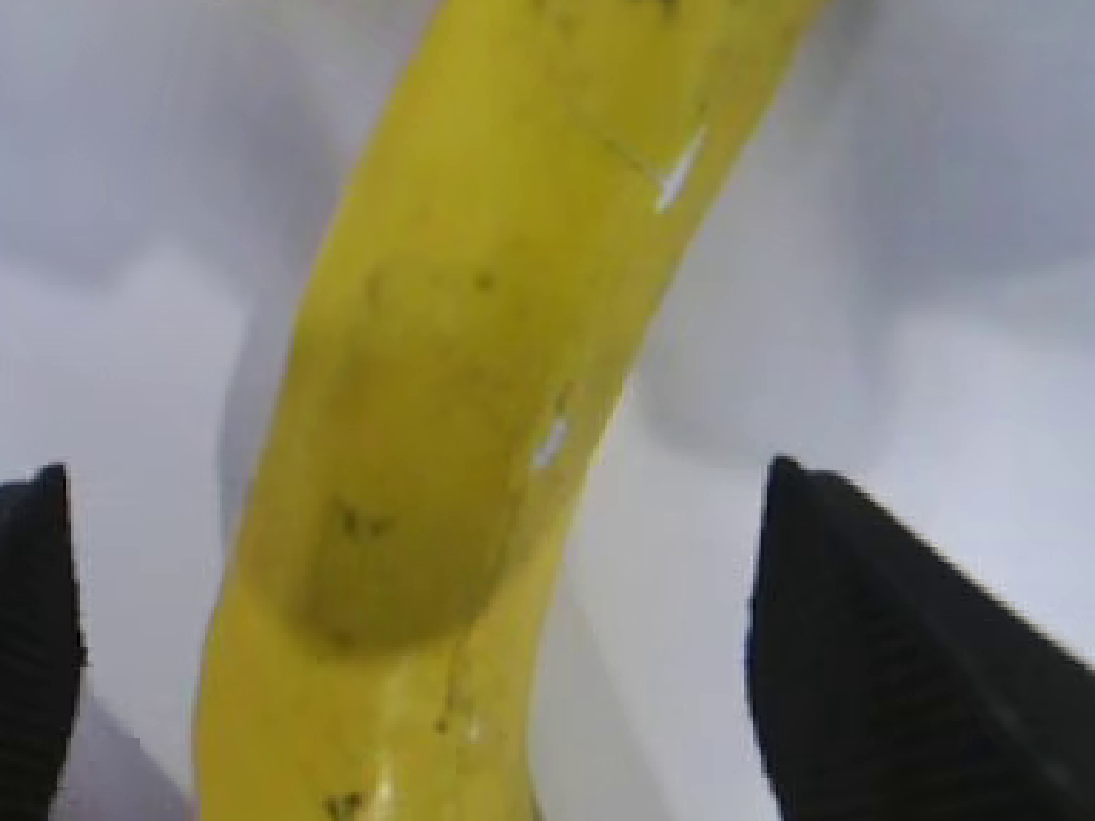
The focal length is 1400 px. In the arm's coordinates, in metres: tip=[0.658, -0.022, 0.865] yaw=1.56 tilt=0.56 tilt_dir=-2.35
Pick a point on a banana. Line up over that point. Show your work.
Banana: pixel (557, 297)
Spot straight below the gripper: (475, 526)
Gap right in the picture ≈ 0.008 m
Gap up in the picture ≈ 0.022 m
Picture right, in the arm's axes = (cos(yaw), sin(yaw)) = (cos(1.56), sin(1.56)) = (0.011, 1.000)
Picture up, in the arm's axes = (-sin(yaw), cos(yaw)) = (-1.000, 0.011)
Move = gap right × picture right + gap up × picture up = 0.008 × (0.011, 1.000) + 0.022 × (-1.000, 0.011) = (-0.022, 0.008) m
New position = tip + move = (0.658, -0.022) + (-0.022, 0.008) = (0.636, -0.014) m
Distance to move = √((-0.022)² + 0.008²) = 0.023 m
Lined up to begin with (within 0.02 m)? 0.023 ≥ 0.02, so no
